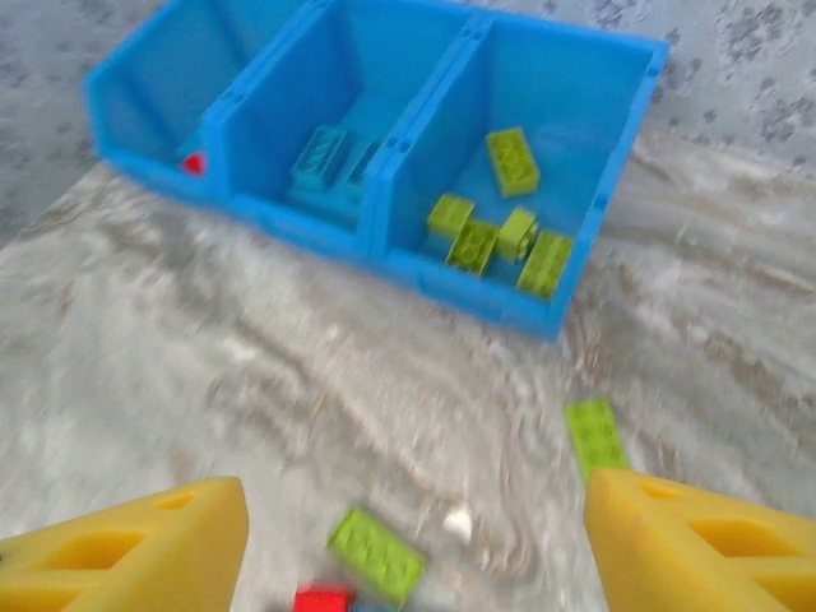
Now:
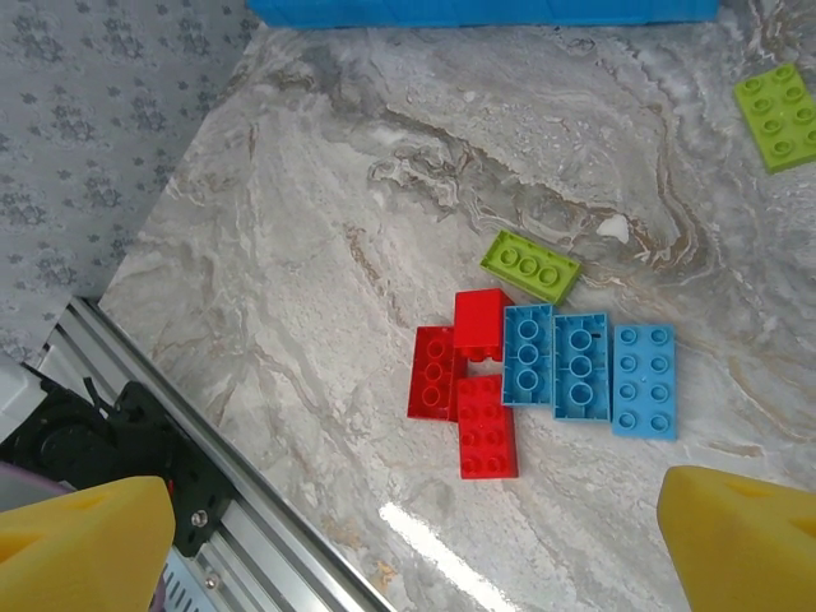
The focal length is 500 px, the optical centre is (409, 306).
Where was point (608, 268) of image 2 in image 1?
[451, 568]
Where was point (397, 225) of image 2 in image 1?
[234, 464]
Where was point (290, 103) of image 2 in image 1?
[124, 270]
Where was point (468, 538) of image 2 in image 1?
out of view
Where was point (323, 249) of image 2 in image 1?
[137, 474]
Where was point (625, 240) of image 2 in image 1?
[468, 539]
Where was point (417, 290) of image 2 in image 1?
[249, 554]
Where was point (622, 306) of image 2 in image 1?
out of view
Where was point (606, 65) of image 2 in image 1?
[463, 344]
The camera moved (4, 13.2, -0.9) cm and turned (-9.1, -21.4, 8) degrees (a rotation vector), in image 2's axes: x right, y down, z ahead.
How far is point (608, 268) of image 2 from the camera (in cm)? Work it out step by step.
Same point in image 1: (451, 568)
Lens distortion: small
Corrected for the turn = (451, 568) rotated by (9.1, 21.4, -8) degrees = (679, 476)
Disparity in y = 476 - 268 = 208 px
Pixels from centre = 476 - 306 = 170 px
Depth = (focal length × move down - pixels from centre × move ahead) / disparity = (500 × 13.2 - 170 × (-0.9)) / 208 = (6600 - (-153)) / 208 = 6753 / 208 = 32.5 cm
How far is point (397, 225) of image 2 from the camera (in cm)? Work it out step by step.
Same point in image 1: (234, 464)
Lens distortion: small
Corrected for the turn = (234, 464) rotated by (9.1, 21.4, -8) degrees = (446, 382)
Disparity in y = 382 - 225 = 157 px
Pixels from centre = 382 - 306 = 76 px
Depth = (focal length × move down - pixels from centre × move ahead) / disparity = (500 × 13.2 - 76 × (-0.9)) / 157 = (6600 - (-68.4)) / 157 = 6668.4 / 157 = 42.5 cm
